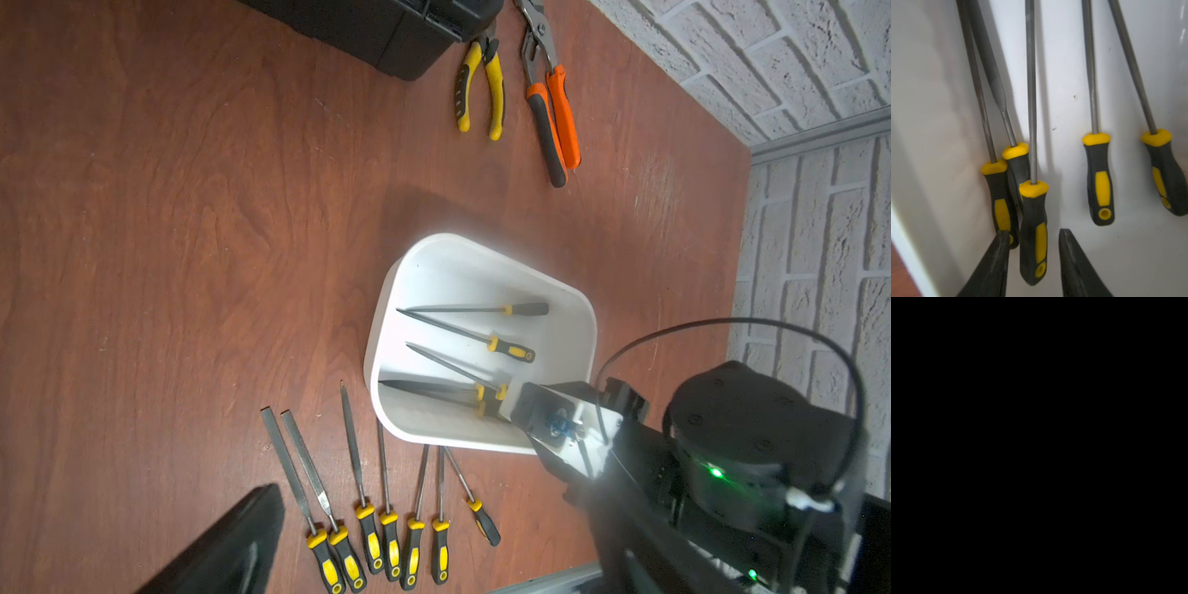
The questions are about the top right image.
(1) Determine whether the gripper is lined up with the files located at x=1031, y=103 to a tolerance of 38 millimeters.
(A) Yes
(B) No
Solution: (B) No
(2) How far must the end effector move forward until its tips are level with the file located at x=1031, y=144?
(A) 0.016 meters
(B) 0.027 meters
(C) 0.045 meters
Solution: (B) 0.027 meters
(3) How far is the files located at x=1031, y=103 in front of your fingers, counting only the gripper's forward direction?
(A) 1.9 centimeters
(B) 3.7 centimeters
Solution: (B) 3.7 centimeters
